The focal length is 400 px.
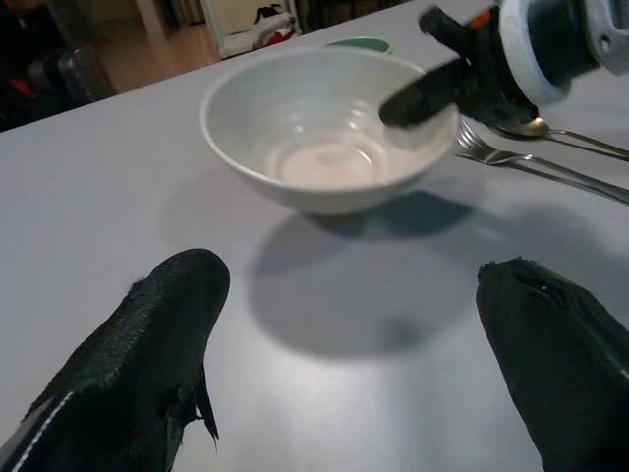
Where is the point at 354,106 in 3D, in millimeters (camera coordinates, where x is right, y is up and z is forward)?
(29, 101, 309)

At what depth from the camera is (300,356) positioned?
225mm

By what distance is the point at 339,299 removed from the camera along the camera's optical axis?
0.250 metres

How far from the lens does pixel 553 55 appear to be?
0.642 ft

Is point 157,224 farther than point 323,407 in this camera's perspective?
Yes

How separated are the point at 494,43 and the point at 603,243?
15.3 centimetres

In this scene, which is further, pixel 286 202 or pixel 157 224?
pixel 157 224

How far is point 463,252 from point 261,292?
0.449 ft

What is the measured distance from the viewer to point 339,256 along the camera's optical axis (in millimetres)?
276

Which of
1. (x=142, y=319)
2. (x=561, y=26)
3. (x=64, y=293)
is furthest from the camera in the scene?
(x=64, y=293)

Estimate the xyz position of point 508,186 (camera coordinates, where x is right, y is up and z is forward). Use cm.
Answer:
(14.9, 4.0, 31.0)

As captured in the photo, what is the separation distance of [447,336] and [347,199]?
95 mm

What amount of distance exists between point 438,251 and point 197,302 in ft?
0.706

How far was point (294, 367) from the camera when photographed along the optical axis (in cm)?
22.0

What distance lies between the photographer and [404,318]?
0.769 ft

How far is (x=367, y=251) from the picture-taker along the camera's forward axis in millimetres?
276

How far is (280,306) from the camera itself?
0.251m
